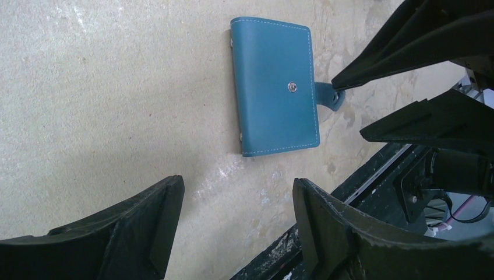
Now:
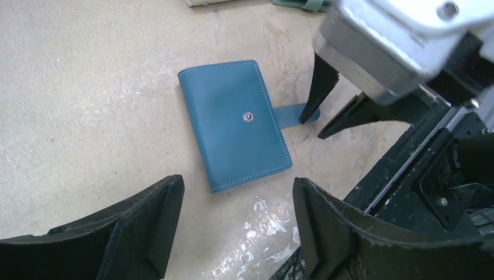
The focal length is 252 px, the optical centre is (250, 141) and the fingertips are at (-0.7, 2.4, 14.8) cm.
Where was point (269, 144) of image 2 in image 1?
[304, 120]
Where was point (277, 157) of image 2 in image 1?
[307, 134]
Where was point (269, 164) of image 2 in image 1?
[300, 139]
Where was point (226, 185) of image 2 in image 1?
[258, 152]
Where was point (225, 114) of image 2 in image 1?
[272, 79]
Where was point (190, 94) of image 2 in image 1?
[242, 47]
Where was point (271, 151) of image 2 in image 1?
[304, 127]
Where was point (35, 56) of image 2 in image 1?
out of view
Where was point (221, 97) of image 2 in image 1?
[272, 59]
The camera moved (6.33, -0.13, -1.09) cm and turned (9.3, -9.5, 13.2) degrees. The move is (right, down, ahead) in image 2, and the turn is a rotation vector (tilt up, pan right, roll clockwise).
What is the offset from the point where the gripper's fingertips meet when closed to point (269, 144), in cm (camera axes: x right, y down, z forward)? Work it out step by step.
Same point in image 1: (304, 120)
Lens distortion: small
Without the rotation = (304, 120) rotated by (-9.3, 9.5, -13.2) degrees = (347, 143)
Disparity in x = 347 - 269 = 78 px
Pixels from centre = 347 - 250 = 97 px
Depth = (focal length * move right - pixels from centre * move ahead) / disparity = (252 * 6.33 - 97 * (-1.09)) / 78 = (1595.16 - (-105.73)) / 78 = 1700.89 / 78 = 21.8 cm
Right of the camera = (x - centre x) * depth / focal length = (269 - 250) * 21.8 / 252 = 1.6 cm
Down from the camera = (y - centre y) * depth / focal length = (144 - 141) * 21.8 / 252 = 0.3 cm
From the fingertips = (right, down, depth) - fingertips = (1.6, 0.3, 21.8) - (-0.7, 2.4, 14.8) = (2.3, -2.1, 7.0) cm
Between the fingers? no
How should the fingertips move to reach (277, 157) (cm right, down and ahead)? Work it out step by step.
Same point in image 1: (307, 134)
Lens distortion: small
Without the rotation = (307, 134) rotated by (-9.3, 9.5, -13.2) degrees = (355, 157)
Disparity in x = 355 - 277 = 78 px
Pixels from centre = 355 - 250 = 105 px
Depth = (focal length * move right - pixels from centre * move ahead) / disparity = (252 * 6.33 - 105 * (-1.09)) / 78 = (1595.16 - (-114.45)) / 78 = 1709.61 / 78 = 21.9 cm
Right of the camera = (x - centre x) * depth / focal length = (277 - 250) * 21.9 / 252 = 2.3 cm
Down from the camera = (y - centre y) * depth / focal length = (157 - 141) * 21.9 / 252 = 1.4 cm
From the fingertips = (right, down, depth) - fingertips = (2.3, 1.4, 21.9) - (-0.7, 2.4, 14.8) = (3.0, -1.0, 7.1) cm
Between the fingers? no
